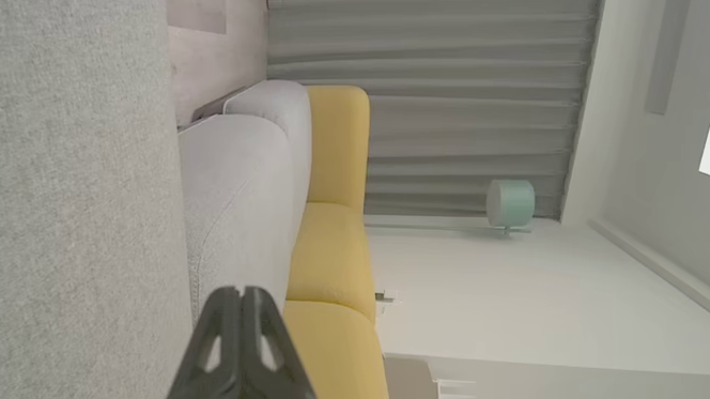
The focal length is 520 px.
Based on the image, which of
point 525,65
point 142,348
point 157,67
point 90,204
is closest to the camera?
point 90,204

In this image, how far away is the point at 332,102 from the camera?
2.88 m

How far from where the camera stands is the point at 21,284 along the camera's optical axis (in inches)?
6.06

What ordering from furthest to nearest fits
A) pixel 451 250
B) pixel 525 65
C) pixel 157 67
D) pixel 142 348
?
1. pixel 525 65
2. pixel 451 250
3. pixel 157 67
4. pixel 142 348

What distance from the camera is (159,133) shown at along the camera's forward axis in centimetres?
31.3

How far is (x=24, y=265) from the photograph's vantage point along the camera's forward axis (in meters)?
0.15

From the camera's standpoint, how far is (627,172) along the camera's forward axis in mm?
3787

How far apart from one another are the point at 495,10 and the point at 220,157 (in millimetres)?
3121

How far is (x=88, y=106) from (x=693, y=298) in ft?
10.39

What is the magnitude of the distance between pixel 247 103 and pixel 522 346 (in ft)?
4.77

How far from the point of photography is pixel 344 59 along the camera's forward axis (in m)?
3.70

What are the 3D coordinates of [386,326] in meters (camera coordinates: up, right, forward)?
(-0.552, 0.134, 2.310)

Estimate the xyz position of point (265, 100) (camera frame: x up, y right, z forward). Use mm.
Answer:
(354, -319, 1887)

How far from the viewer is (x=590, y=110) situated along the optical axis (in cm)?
381.8

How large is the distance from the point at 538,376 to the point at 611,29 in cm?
246.6

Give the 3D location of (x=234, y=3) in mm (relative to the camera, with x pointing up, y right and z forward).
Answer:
(888, -546, 2413)

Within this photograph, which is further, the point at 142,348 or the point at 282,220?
the point at 282,220

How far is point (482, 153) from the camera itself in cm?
391.3

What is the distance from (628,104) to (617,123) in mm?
127

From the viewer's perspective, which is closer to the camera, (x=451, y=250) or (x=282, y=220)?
(x=282, y=220)

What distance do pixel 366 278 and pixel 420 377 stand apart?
0.42m

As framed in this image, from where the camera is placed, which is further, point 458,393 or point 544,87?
point 544,87

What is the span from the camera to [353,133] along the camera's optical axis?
9.516 feet
